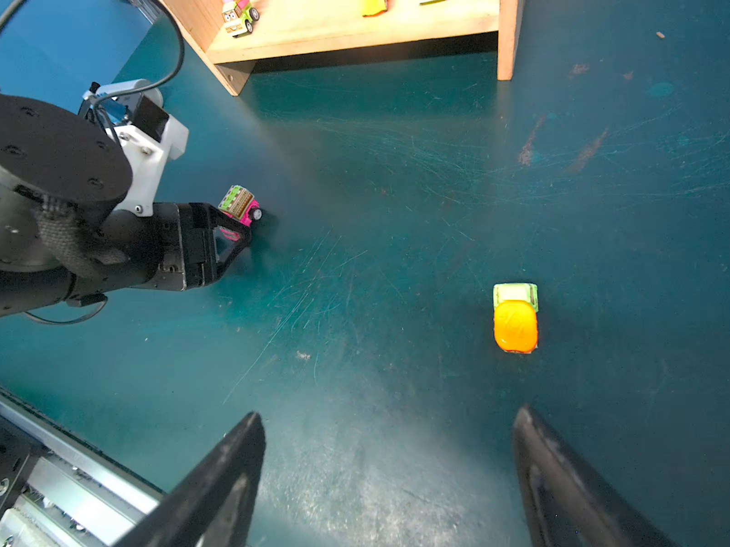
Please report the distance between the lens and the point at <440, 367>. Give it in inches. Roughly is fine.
Roughly 9 in
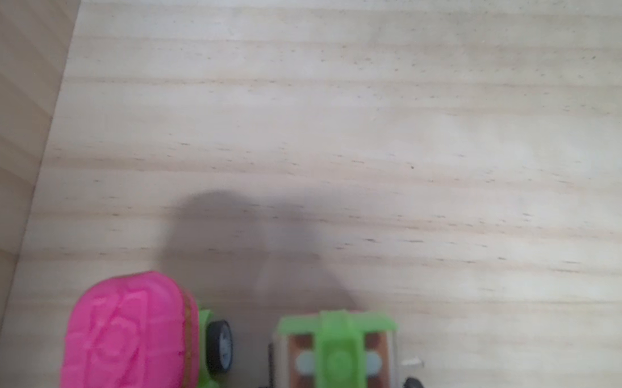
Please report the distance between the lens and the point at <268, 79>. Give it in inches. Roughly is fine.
Roughly 5 in
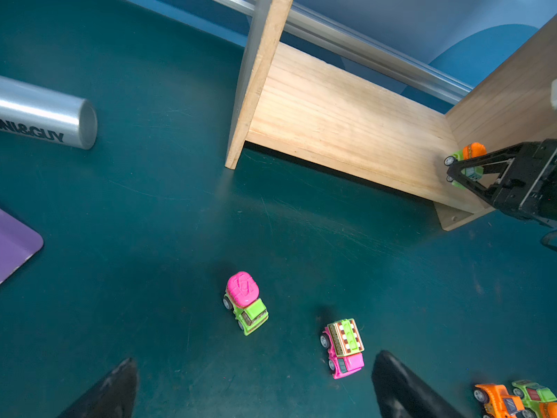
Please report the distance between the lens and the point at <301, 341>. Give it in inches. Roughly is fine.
Roughly 9 in
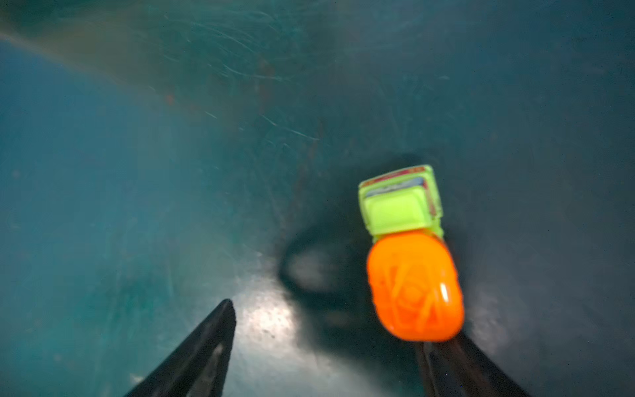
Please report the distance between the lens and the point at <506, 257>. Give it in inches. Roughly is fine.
Roughly 3 in
